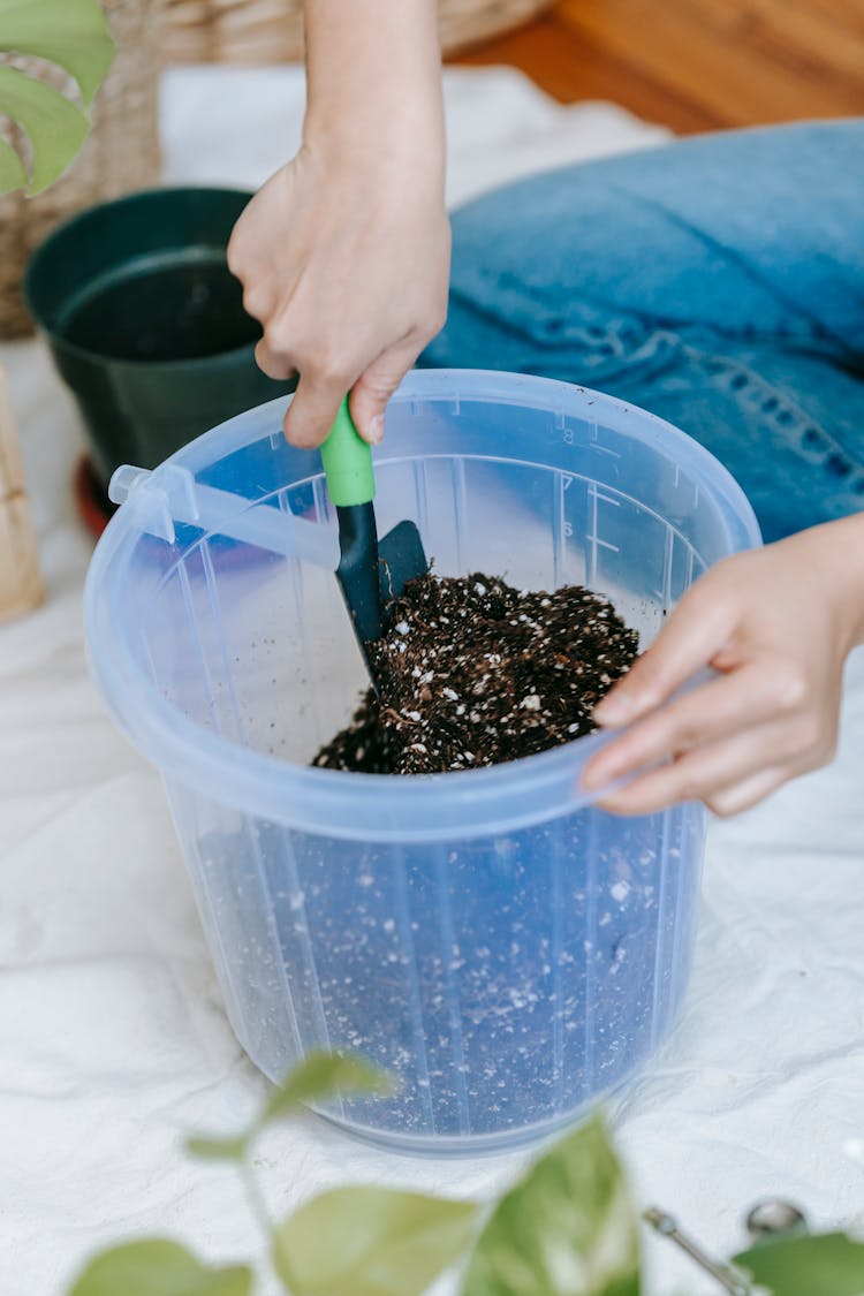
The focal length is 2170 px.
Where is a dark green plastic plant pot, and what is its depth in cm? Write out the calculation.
Location: (149, 320)
Edge pixels: (136, 194), (165, 457)
Apparent size = sqrt((165 - 136)^2 + (457 - 194)^2) = 265 px
True size: about 15.3 cm
Distance from the camera = focal length * true size / apparent size = 2170 * 15.3 / 265 = 125.3 cm
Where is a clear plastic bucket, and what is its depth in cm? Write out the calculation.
Location: (416, 863)
Edge pixels: (403, 384), (475, 1149)
Apparent size = sqrt((475 - 403)^2 + (1149 - 384)^2) = 768 px
True size: about 31.3 cm
Distance from the camera = focal length * true size / apparent size = 2170 * 31.3 / 768 = 88.4 cm
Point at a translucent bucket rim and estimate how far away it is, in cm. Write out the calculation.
Location: (343, 789)
Edge pixels: (167, 779), (711, 457)
Apparent size = sqrt((711 - 167)^2 + (779 - 457)^2) = 632 px
True size: about 22.8 cm
Distance from the camera = focal length * true size / apparent size = 2170 * 22.8 / 632 = 78.3 cm
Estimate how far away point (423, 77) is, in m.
0.857
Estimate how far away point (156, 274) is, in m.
1.272
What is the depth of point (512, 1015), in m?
0.862
